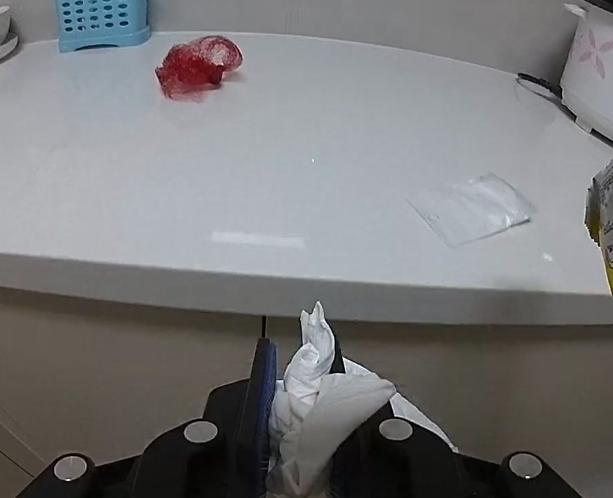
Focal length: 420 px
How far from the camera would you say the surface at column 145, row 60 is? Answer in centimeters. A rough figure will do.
The depth is 52 cm.
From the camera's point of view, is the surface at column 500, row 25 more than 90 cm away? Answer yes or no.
No
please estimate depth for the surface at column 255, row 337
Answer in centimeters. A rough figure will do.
I'd say 32 cm.
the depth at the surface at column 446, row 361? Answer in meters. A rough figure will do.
0.35 m, roughly.
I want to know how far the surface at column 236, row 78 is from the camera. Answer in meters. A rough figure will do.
Roughly 0.48 m.
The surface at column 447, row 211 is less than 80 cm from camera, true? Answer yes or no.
Yes
